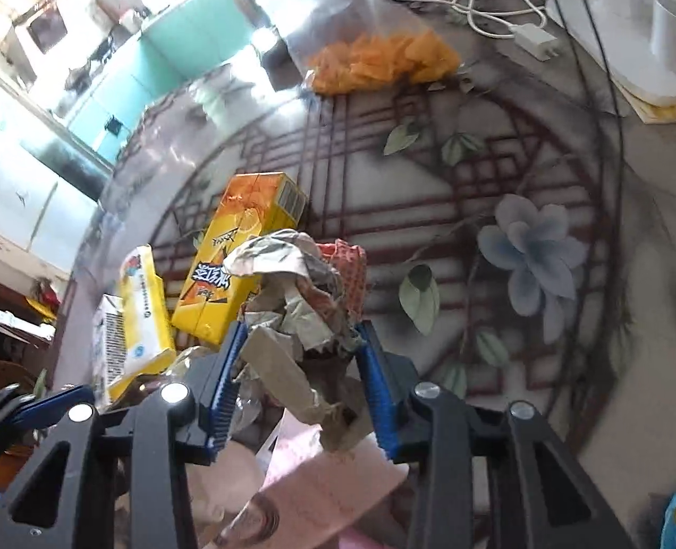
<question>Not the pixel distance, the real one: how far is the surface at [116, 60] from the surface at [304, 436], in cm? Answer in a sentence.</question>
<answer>The actual distance between the surface at [116, 60] and the surface at [304, 436] is close to 266.1 centimeters.</answer>
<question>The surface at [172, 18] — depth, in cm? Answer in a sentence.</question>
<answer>Looking through the camera, the surface at [172, 18] is about 170.1 centimeters away.</answer>
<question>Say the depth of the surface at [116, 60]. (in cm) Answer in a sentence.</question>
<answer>The depth of the surface at [116, 60] is 157.3 centimeters.</answer>
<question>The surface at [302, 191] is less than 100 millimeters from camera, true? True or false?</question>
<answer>false</answer>
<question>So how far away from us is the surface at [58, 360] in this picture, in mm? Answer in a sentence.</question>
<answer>The surface at [58, 360] has a depth from the camera of 333 millimeters.</answer>
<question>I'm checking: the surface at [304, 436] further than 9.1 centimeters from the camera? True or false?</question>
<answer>true</answer>
